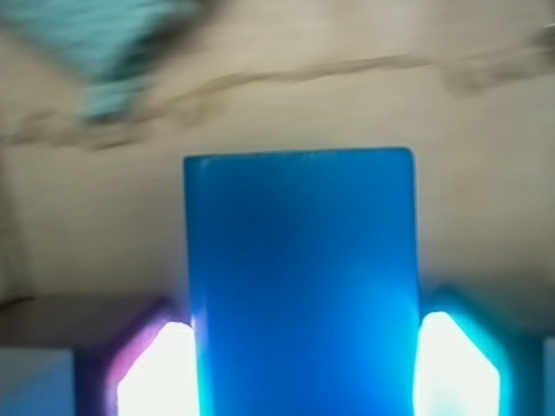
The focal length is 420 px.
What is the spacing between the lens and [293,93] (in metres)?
0.07

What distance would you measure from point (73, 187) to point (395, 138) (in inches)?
2.35

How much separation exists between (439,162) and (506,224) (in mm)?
18

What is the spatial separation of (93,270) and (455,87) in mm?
75

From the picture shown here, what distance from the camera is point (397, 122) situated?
75mm

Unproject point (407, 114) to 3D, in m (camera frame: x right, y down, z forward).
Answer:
(0.024, -0.017, 0.075)

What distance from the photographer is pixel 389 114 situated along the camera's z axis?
0.07m

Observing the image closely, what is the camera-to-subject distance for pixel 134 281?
0.08 m

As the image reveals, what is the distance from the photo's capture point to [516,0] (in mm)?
73

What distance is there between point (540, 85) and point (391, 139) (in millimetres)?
32

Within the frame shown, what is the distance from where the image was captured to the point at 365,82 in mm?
74

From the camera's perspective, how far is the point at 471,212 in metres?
0.08

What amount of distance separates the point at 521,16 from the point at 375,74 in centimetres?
3.2

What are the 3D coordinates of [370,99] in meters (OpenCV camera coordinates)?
(0.017, -0.020, 0.074)

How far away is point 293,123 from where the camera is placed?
0.07 metres

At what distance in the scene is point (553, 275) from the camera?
7.8cm

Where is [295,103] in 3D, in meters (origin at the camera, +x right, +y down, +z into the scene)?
(0.003, -0.019, 0.074)
